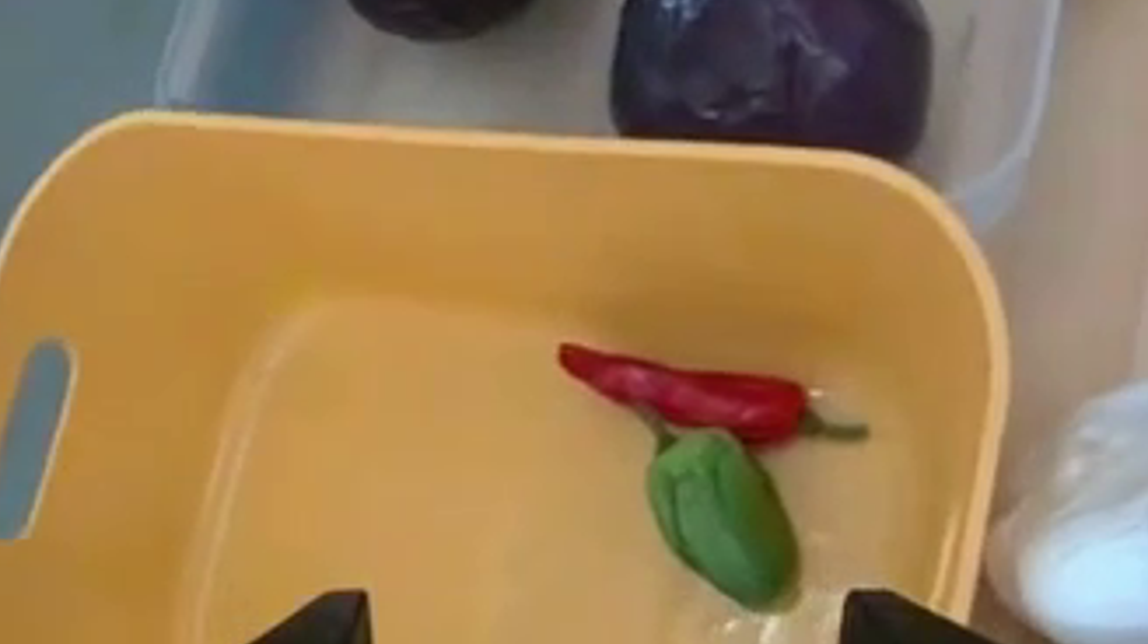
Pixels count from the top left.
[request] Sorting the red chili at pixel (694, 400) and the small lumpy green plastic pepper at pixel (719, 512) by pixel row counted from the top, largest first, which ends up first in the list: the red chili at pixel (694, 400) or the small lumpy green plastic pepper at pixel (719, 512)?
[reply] The small lumpy green plastic pepper
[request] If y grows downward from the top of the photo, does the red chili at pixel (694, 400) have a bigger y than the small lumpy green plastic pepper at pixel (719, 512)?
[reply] No
